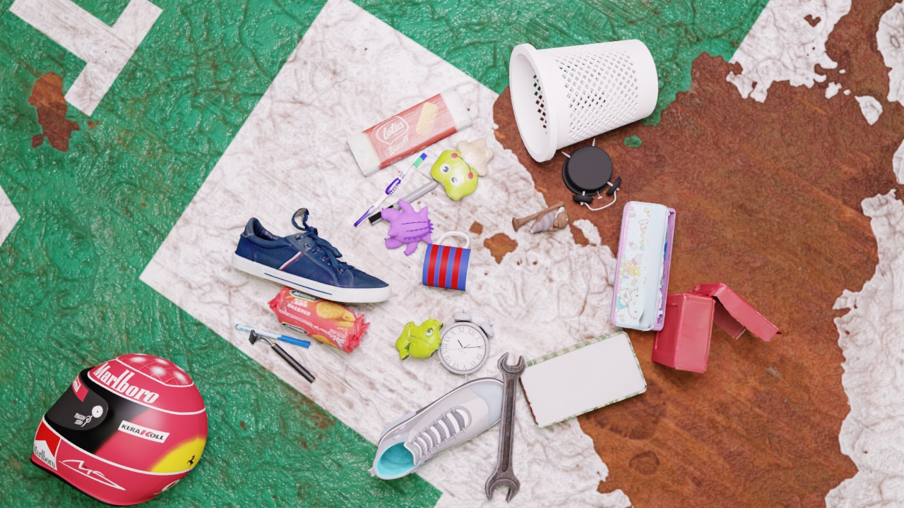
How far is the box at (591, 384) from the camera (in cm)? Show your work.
Endpoints: (525, 397), (637, 358)
Physical span ≈ 20.5 cm
Apparent span = √((637 - 525)² + (397 - 358)²) = 119 px
Focal length ≈ 650 px
Distance = focal length · physical span / apparent span = 650 · 20.5 / 119 = 112.0 cm
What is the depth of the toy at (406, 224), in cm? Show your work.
Endpoints: (407, 202), (407, 256)
Physical span ≈ 9.6 cm
Apparent span = 256 - 202 = 54 px
Distance = focal length · physical span / apparent span = 650 · 9.6 / 54 = 115.6 cm
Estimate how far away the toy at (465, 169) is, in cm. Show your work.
Endpoints: (437, 182), (485, 140)
Physical span ≈ 11.4 cm
Apparent span = √((485 - 437)² + (182 - 140)²) = 64 px
Distance = focal length · physical span / apparent span = 650 · 11.4 / 64 = 115.8 cm
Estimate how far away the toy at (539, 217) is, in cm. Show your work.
Endpoints: (514, 230), (567, 212)
Physical span ≈ 9.9 cm
Apparent span = √((567 - 514)² + (230 - 212)²) = 56 px
Distance = focal length · physical span / apparent span = 650 · 9.9 / 56 = 114.9 cm
